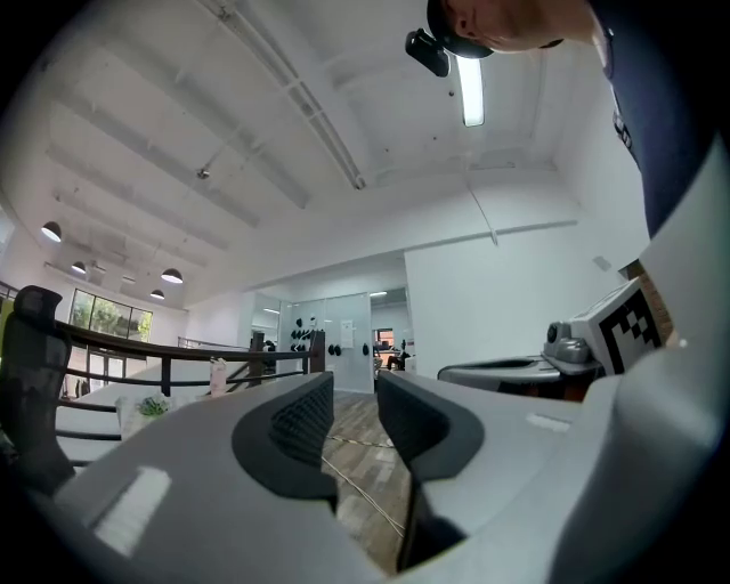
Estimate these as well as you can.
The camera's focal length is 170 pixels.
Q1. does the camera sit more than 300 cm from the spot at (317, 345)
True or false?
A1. false

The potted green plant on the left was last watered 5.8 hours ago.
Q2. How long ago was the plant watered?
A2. The plant was last watered 5.8 hours ago.

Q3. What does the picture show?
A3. A wide-angle view past two dark gripper jaws shows a bright room with a high white ceiling, hanging lamps, a dark railing, a wood-look floor and part of a person at the upper right.

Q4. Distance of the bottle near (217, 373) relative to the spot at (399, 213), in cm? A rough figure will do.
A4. 248 cm

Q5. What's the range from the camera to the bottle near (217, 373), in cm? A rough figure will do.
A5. 73 cm

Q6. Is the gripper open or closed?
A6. The gripper is open.

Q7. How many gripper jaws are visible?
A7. Two gripper jaws are visible.

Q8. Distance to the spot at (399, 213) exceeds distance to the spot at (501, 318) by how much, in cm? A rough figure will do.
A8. 73 cm

